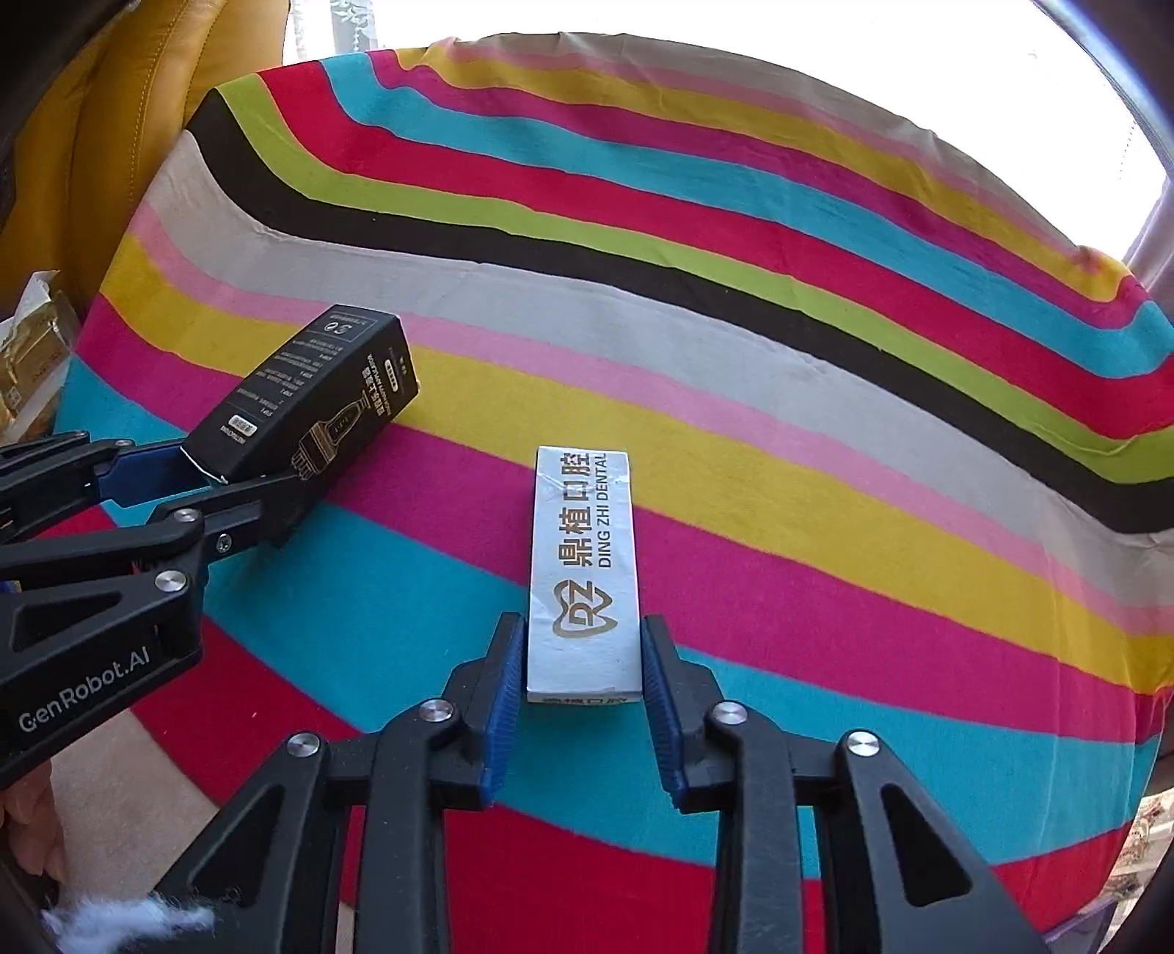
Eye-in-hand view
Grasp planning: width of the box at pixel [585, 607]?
Approx. 27mm.
